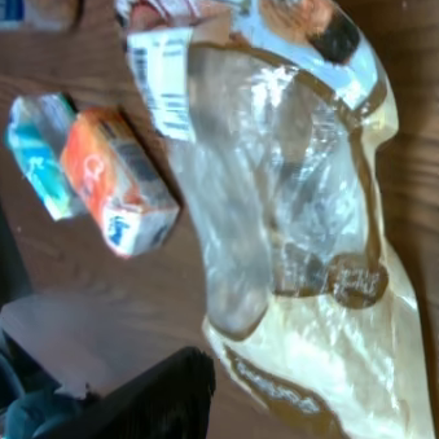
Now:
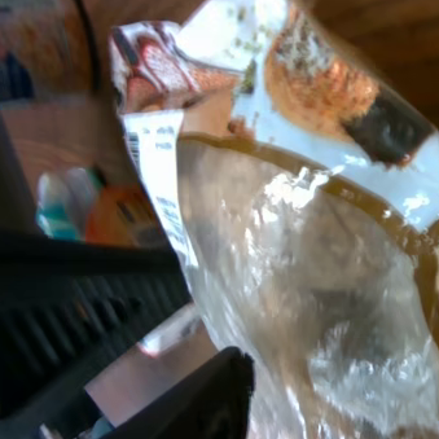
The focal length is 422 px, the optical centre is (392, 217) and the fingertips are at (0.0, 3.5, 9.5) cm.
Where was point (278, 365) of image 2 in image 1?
[255, 210]
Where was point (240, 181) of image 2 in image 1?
[237, 73]
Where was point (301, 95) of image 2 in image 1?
[281, 18]
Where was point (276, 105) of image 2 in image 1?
[266, 23]
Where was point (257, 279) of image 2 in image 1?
[245, 141]
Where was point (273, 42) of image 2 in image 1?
out of view
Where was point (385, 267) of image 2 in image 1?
[330, 133]
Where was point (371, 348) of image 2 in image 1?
[318, 191]
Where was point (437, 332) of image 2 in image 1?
[360, 173]
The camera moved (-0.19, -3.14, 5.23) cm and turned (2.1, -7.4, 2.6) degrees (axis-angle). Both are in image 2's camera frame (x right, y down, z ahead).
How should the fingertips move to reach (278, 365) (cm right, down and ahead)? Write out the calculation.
Same point in image 1: (255, 210)
Lens distortion: small
With the camera's turn undone = (255, 210) rotated by (-2.1, 7.4, -2.6) degrees = (313, 230)
Parallax in y = 230 - 365 = -135 px
Pixels from centre = 230 - 217 = 13 px
Depth = (focal length * move down - pixels from centre * move ahead) / parallax = (422 * (-3.14) - 13 * 5.23) / (-135) = (-1325.08 - 67.99) / (-135) = -1393.07 / (-135) = 10.3 cm
Right of the camera = (x - centre x) * depth / focal length = (278 - 392) * 10.3 / 422 = -2.8 cm
Down from the camera = (y - centre y) * depth / focal length = (365 - 217) * 10.3 / 422 = 3.6 cm
From the fingertips = (right, down, depth) - fingertips = (-2.8, 3.6, 10.3) - (0.0, 3.5, 9.5) = (-2.8, 0.1, 0.8) cm
Between the fingers? maybe
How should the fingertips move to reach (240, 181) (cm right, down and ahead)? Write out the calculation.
Same point in image 1: (237, 73)
Lens distortion: small
With the camera's turn undone = (237, 73) rotated by (-2.1, 7.4, -2.6) degrees = (292, 101)
Parallax in y = 101 - 181 = -80 px
Pixels from centre = 101 - 217 = -116 px
Depth = (focal length * move down - pixels from centre * move ahead) / parallax = (422 * (-3.14) - (-116) * 5.23) / (-80) = (-1325.08 - (-606.68)) / (-80) = -718.4 / (-80) = 9.0 cm
Right of the camera = (x - centre x) * depth / focal length = (240 - 392) * 9.0 / 422 = -3.2 cm
Down from the camera = (y - centre y) * depth / focal length = (181 - 217) * 9.0 / 422 = -0.8 cm
From the fingertips = (right, down, depth) - fingertips = (-3.2, -0.8, 9.0) - (0.0, 3.5, 9.5) = (-3.2, -4.3, -0.5) cm
Between the fingers? no
